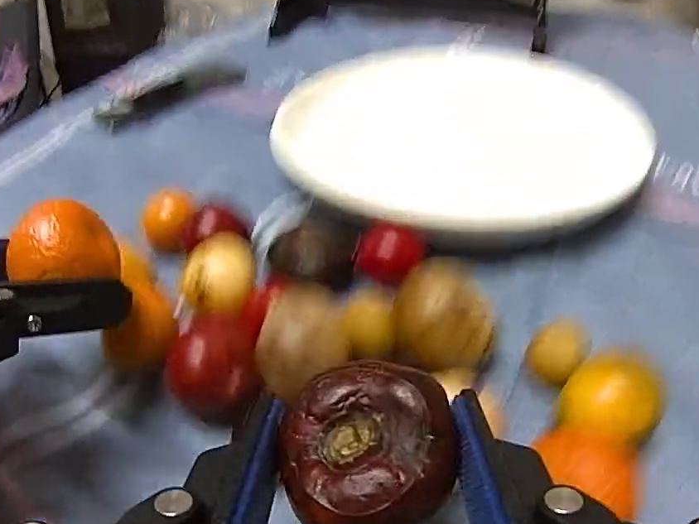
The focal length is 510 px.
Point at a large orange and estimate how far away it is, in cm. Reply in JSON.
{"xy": [62, 238], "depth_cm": 14.5}
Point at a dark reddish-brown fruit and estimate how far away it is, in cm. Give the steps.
Location: (366, 444)
Opposite edges: (281, 476), (453, 424)
Apparent span = √((453 - 281)² + (476 - 424)²) = 180 px
Actual span ≈ 3.7 cm
Depth = focal length × actual span / apparent span = 510 × 3.7 / 180 = 10.5 cm
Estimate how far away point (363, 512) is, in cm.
9.0
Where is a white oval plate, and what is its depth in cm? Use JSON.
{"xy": [444, 141], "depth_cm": 35.0}
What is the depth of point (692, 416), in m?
0.174
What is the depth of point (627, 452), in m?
0.137
